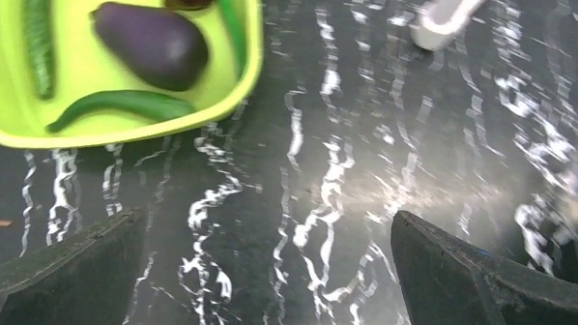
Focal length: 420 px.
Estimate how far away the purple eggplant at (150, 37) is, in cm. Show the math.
Actual size ≈ 6.7 cm
Opposite edges: (129, 69), (169, 10)
Apparent size = √((169 − 129)² + (69 − 10)²) = 71 px
Depth = focal length × actual size / apparent size = 420 × 6.7 / 71 = 39.6 cm
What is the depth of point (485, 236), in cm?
39.7
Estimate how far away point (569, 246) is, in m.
0.390
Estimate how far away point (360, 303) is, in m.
0.396
